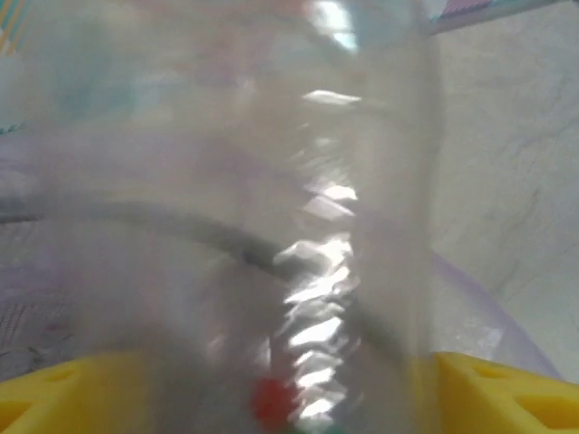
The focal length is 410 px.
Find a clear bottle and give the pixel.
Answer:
(254,232)

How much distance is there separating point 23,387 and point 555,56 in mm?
679

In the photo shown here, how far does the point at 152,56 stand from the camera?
248 millimetres

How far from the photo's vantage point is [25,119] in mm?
437

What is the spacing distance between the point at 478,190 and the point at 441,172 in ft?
0.147

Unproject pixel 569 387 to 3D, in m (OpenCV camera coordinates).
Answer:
(0.049, 0.030, 0.074)

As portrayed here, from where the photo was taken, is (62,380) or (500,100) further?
(500,100)

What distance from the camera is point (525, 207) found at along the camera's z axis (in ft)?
1.512

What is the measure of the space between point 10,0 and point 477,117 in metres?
0.498

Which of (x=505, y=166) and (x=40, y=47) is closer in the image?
(x=40, y=47)

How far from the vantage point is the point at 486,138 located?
1.616 feet

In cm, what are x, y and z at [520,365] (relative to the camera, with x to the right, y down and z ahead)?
(21.7, 14.0, 39.0)

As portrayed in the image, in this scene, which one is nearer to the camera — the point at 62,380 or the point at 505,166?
the point at 62,380

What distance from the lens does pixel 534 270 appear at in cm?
43.2

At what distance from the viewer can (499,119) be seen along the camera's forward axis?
507mm

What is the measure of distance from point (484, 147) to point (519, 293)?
6.75 inches

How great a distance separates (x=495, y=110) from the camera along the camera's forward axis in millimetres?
511

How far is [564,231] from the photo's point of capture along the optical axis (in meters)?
0.455
